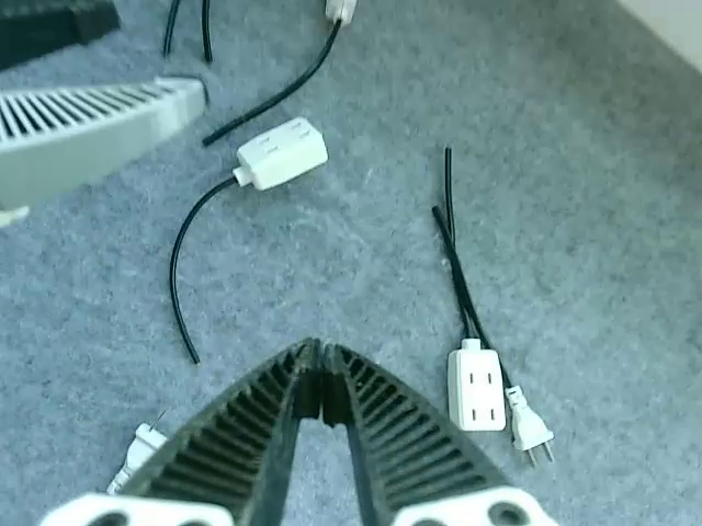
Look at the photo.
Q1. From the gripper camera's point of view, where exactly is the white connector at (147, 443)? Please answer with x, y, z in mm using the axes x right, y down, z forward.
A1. (-117, 98, 270)

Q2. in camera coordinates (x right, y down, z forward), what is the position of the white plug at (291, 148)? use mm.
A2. (-43, -68, 291)

